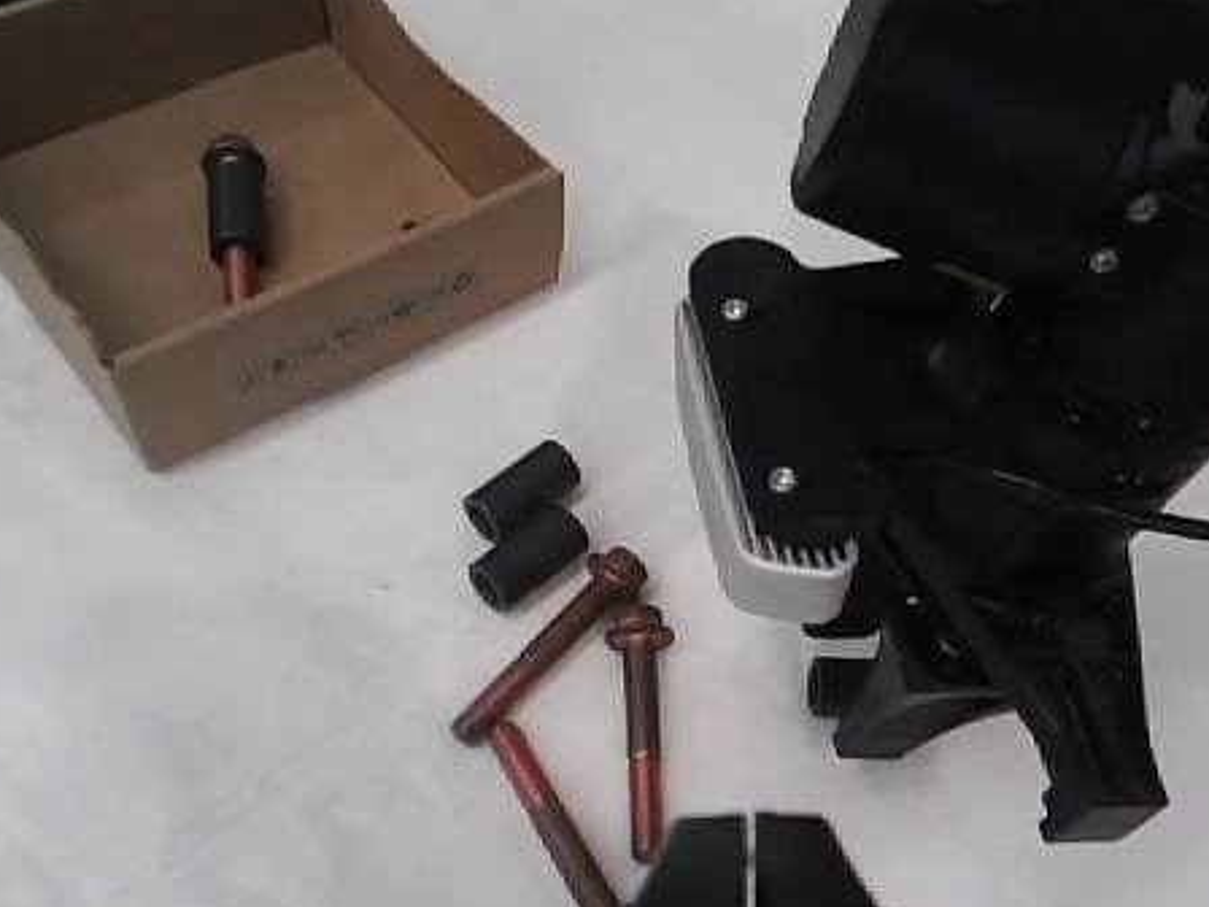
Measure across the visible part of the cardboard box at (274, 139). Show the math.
Physical size: about 15.2 cm
Edges: (4, 269), (432, 65)
Apparent size = sqrt((432 - 4)^2 + (269 - 65)^2) = 474 px
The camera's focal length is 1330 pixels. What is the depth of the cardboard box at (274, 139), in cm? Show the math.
Depth = focal length * physical size / apparent size = 1330 * 15.2 / 474 = 42.6 cm
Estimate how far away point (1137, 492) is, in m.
0.244
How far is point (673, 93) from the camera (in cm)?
52.8
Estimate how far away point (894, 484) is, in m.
0.238
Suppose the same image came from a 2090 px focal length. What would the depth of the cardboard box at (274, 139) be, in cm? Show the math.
Depth = focal length * physical size / apparent size = 2090 * 15.2 / 474 = 67.0 cm
